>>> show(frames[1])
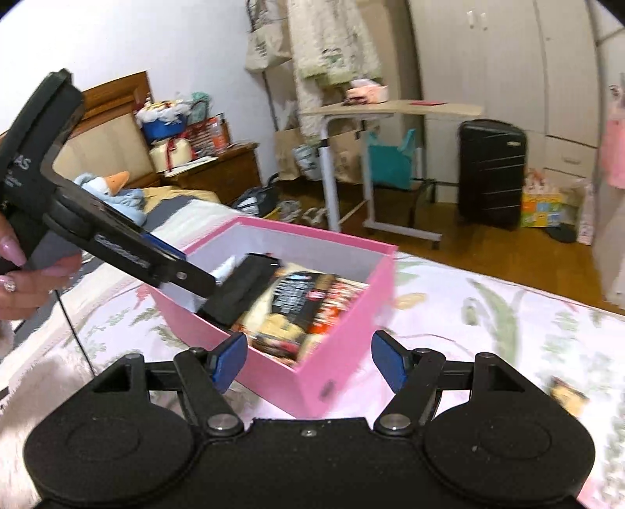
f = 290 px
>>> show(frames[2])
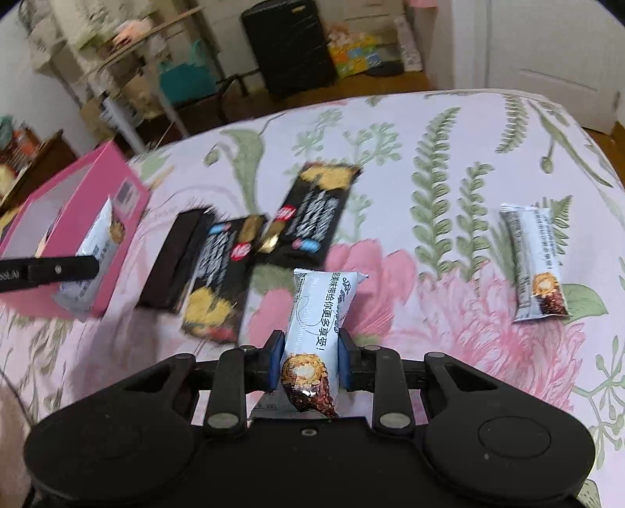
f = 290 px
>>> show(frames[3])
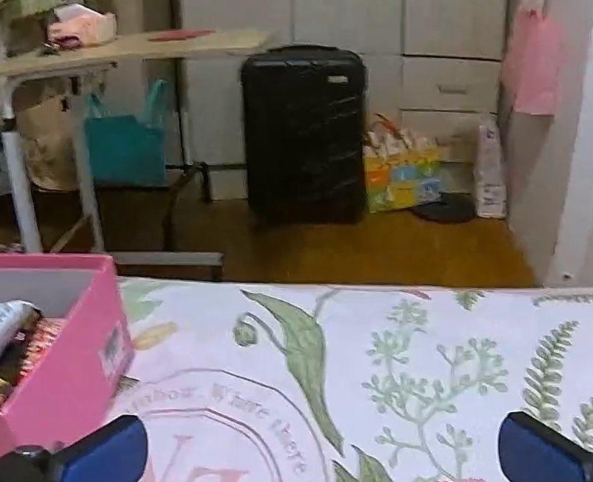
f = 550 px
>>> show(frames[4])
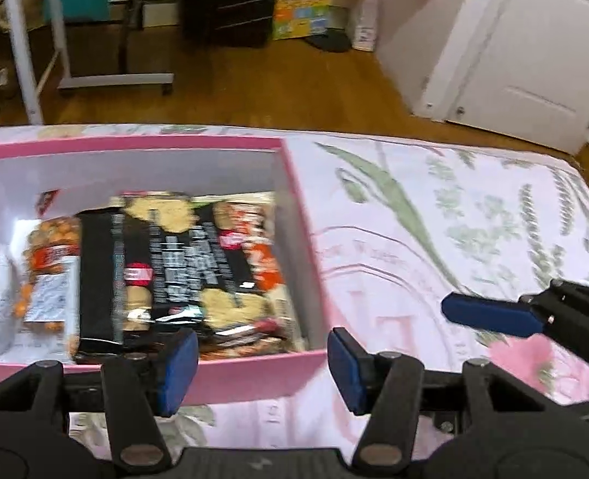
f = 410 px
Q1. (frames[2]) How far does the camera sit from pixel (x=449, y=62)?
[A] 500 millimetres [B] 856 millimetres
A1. B

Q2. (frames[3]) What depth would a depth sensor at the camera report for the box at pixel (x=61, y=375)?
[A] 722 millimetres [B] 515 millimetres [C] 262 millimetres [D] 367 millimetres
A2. D

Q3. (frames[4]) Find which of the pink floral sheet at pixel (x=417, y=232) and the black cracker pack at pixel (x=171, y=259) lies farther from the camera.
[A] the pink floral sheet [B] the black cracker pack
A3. A

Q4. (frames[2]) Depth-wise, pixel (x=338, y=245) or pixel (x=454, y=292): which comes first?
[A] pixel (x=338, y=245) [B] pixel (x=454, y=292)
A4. B

